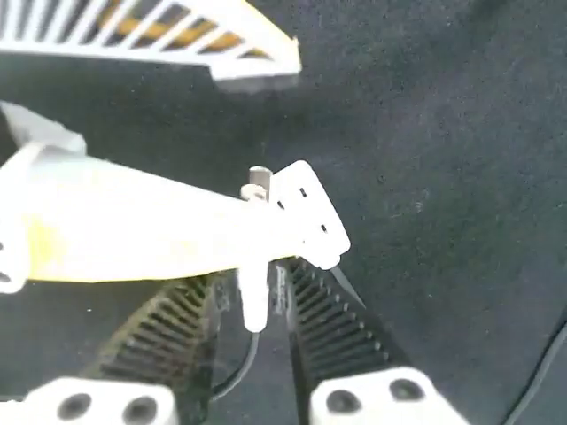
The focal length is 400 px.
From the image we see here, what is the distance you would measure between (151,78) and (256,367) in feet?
0.534

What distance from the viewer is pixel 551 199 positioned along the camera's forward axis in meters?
0.218

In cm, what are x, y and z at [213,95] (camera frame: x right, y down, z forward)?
(-3.0, -5.1, 18.5)

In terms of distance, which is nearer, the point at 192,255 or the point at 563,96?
the point at 192,255

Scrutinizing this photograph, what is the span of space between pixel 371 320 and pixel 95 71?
0.155 meters

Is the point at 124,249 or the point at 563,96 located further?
the point at 563,96

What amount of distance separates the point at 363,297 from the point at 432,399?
0.152 m

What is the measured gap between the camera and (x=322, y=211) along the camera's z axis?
196 millimetres

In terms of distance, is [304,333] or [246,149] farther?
[246,149]

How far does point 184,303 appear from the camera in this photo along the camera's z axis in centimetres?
10.3

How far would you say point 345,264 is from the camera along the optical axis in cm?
21.8

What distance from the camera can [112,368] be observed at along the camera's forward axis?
0.268 ft

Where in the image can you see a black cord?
(237,372)

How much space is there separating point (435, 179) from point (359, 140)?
4.7 cm

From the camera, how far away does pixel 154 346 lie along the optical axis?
8.9 cm

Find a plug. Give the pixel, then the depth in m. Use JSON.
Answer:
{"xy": [252, 305], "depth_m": 0.122}

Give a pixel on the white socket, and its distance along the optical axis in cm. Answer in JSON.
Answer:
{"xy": [306, 212], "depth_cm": 19.1}

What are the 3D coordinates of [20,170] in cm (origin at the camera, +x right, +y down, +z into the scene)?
(-5.7, -0.8, 8.9)

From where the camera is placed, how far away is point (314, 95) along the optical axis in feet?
0.625

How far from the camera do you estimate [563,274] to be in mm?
233
